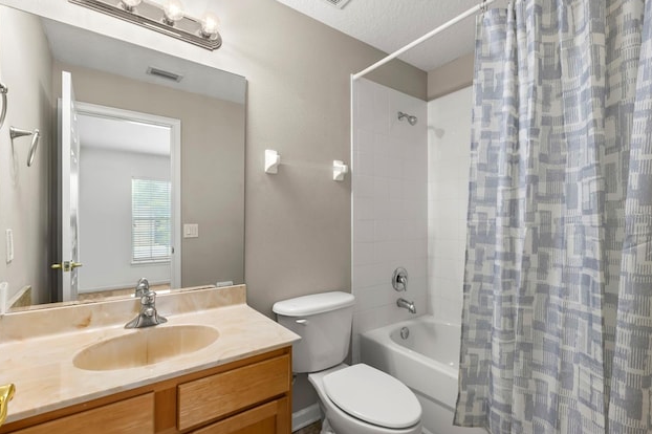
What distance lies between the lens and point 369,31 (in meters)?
2.05

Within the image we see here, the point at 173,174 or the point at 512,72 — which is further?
the point at 173,174

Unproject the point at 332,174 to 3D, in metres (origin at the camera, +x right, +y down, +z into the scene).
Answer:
(0.04, -0.27, 2.01)

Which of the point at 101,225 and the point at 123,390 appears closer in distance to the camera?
the point at 123,390

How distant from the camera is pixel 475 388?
1.34 meters

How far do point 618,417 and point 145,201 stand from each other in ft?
5.95

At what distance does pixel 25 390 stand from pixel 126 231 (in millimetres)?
682

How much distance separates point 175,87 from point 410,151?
66.1 inches

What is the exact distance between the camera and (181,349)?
129 cm

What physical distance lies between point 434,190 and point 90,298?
2.28 metres

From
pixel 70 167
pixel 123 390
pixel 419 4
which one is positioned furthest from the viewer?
pixel 419 4

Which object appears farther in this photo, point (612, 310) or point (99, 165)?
point (99, 165)

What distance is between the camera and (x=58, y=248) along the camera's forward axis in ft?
3.97

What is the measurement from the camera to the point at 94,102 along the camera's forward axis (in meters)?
1.29

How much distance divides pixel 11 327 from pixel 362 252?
1695mm

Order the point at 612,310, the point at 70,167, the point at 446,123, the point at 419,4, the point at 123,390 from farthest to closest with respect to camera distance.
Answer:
the point at 446,123 → the point at 419,4 → the point at 70,167 → the point at 612,310 → the point at 123,390

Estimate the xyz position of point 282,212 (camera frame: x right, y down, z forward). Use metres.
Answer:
(-0.24, -0.03, 1.79)

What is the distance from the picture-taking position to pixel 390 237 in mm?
2323

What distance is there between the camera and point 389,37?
211 centimetres

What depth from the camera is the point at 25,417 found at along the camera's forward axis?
737 millimetres

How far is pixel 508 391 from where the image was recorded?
1.20 metres

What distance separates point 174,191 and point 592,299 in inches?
64.6

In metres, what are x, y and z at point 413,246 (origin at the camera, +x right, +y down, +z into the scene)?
(0.67, 0.23, 2.48)
